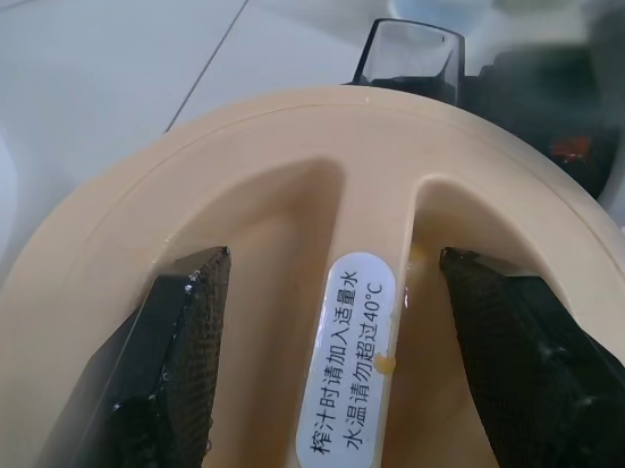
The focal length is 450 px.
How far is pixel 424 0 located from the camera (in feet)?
1.193

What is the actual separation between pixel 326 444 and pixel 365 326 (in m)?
0.021

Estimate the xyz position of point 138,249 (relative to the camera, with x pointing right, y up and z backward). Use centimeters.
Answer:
(-3.6, -0.3, -9.2)

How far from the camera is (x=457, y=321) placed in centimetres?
10.3

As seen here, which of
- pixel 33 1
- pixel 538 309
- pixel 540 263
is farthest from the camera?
pixel 33 1

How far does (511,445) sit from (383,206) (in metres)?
0.050

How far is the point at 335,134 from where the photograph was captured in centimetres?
10.8

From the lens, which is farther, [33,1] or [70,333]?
[33,1]

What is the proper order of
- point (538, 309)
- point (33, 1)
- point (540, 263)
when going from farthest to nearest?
1. point (33, 1)
2. point (540, 263)
3. point (538, 309)

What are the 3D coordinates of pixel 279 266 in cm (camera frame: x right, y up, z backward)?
(-0.8, -0.8, -11.2)

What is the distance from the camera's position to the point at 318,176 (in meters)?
0.106

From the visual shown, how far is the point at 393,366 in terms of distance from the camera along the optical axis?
0.080 meters

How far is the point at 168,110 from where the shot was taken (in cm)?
32.0

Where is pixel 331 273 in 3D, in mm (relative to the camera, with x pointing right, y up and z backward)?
(4, -8, -87)

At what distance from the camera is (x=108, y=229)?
93 millimetres

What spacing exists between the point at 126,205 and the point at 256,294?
0.038 metres

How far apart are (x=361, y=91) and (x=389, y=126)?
14 millimetres

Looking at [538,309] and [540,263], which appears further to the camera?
[540,263]

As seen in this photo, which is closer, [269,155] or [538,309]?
[538,309]

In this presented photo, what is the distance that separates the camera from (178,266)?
9.1cm

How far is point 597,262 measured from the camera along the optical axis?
3.96 inches

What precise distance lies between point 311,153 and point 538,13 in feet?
1.329

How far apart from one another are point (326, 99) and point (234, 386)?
0.075m
